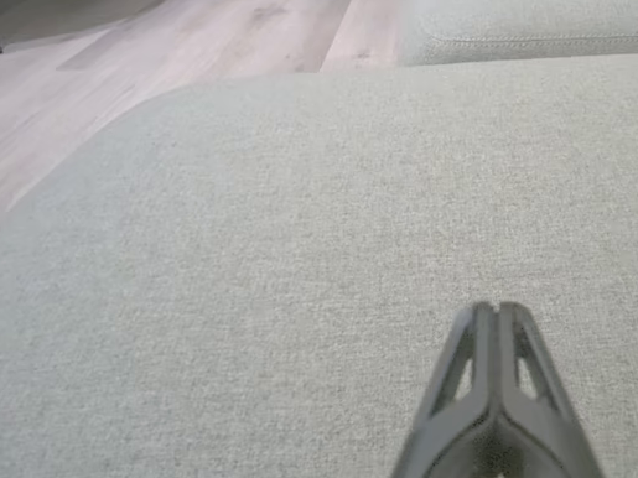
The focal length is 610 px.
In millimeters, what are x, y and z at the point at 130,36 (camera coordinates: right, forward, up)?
(-556, 2036, 617)

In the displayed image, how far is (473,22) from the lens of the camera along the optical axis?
0.704 metres

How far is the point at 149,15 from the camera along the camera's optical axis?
2218mm

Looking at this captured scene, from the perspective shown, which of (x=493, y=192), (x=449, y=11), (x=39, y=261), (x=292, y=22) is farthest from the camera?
(x=292, y=22)

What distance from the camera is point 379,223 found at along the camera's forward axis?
1.039ft

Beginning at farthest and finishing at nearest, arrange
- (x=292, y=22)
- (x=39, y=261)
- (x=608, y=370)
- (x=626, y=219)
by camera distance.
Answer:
(x=292, y=22) → (x=39, y=261) → (x=626, y=219) → (x=608, y=370)

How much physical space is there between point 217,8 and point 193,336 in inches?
84.42

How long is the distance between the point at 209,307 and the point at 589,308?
0.169m

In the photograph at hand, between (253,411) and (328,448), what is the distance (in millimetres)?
35

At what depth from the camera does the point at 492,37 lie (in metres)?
0.681

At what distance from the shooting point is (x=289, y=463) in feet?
0.749

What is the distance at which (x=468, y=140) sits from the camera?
0.369 meters

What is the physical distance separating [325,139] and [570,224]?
0.595 ft

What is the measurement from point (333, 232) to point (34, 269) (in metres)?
0.157

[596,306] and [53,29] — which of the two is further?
[53,29]

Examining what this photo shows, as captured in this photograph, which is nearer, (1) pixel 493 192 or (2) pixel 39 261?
(1) pixel 493 192

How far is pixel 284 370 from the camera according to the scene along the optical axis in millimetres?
258

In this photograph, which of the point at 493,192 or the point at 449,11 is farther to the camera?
the point at 449,11

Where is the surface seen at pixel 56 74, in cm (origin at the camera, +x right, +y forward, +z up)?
(-67.8, 182.7, 43.8)

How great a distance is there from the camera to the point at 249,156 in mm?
410

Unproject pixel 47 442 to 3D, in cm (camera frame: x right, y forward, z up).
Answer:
(-9.9, 26.2, -7.7)

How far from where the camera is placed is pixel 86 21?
222.7 centimetres
